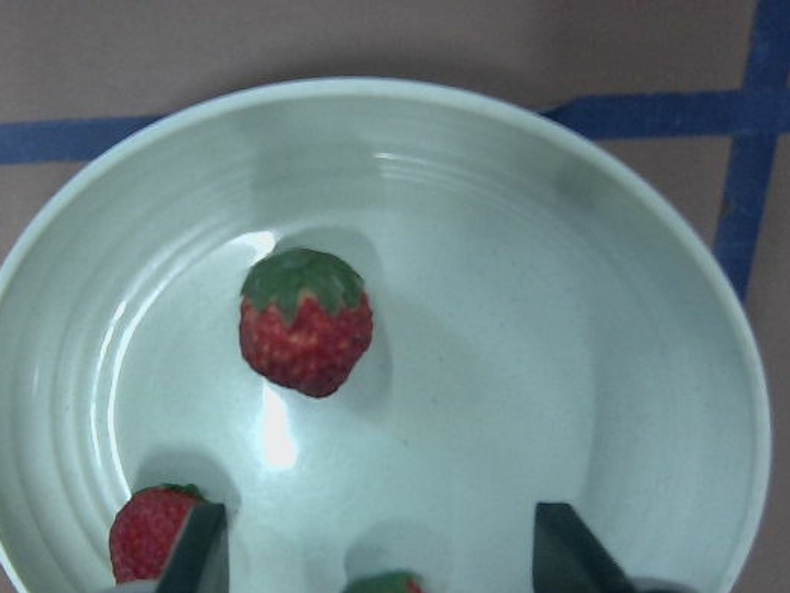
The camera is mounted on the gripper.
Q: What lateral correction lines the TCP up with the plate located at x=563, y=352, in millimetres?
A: right 46
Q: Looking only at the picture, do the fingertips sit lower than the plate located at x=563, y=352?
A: yes
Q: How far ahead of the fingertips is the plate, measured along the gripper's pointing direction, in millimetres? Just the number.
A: 26
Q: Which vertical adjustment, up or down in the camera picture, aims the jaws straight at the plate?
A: up
